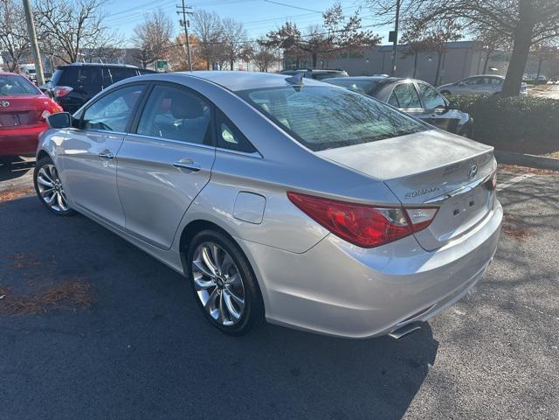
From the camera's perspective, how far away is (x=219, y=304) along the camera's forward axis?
2783 mm

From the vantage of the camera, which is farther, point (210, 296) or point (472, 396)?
point (210, 296)

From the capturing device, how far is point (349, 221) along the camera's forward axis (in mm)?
1968

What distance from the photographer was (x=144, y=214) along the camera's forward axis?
3189mm

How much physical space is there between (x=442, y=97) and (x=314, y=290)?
6.58 metres

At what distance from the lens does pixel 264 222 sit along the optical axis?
2211 millimetres

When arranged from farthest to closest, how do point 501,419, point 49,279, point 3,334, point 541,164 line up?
point 541,164
point 49,279
point 3,334
point 501,419

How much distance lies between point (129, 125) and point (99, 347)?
1.75m

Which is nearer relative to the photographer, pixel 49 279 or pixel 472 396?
pixel 472 396

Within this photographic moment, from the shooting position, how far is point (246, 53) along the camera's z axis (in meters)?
52.1

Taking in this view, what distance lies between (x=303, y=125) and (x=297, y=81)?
0.80m

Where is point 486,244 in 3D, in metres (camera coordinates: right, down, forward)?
(1.24, 0.21, 2.44)

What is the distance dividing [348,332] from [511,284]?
6.74 feet

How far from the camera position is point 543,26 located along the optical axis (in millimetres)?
10000

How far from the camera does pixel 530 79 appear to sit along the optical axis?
196 ft

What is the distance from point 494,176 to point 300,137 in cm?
141

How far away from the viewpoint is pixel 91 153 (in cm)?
376

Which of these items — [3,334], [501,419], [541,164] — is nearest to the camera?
[501,419]

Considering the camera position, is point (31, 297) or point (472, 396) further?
point (31, 297)

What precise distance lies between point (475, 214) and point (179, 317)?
2.14m

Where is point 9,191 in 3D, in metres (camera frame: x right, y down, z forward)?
(-3.98, -0.28, 5.97)

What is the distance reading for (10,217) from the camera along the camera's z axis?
4.89m

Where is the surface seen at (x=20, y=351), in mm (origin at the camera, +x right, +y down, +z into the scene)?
(-1664, 907, 2609)
